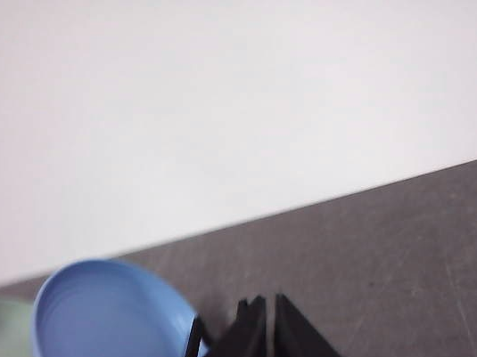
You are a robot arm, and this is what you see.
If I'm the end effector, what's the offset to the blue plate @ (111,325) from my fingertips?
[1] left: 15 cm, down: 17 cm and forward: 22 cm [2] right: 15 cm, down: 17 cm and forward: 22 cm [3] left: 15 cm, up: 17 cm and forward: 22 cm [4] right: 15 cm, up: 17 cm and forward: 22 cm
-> 1
